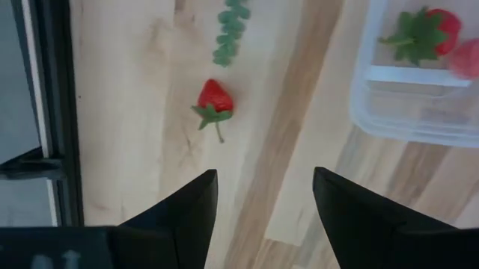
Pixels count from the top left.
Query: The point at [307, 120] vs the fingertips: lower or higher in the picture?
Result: higher
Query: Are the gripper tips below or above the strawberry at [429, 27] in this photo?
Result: below
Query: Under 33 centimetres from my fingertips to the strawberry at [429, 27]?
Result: yes
